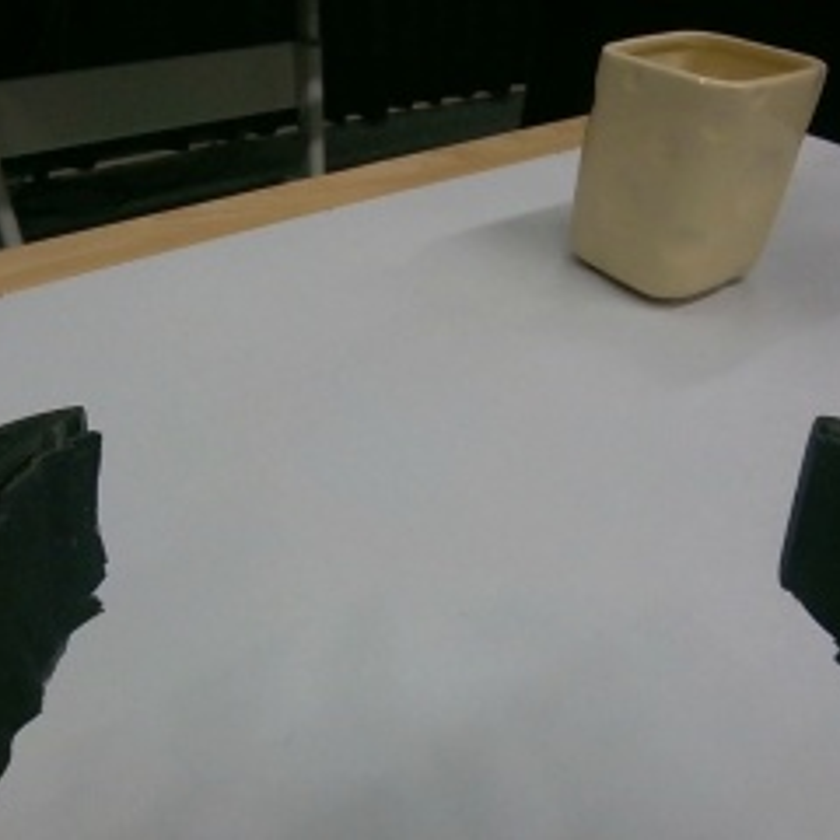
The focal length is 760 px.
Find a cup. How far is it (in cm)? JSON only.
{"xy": [708, 96], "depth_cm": 32.5}
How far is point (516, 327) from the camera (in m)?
0.38
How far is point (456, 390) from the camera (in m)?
0.33
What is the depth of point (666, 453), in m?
0.30
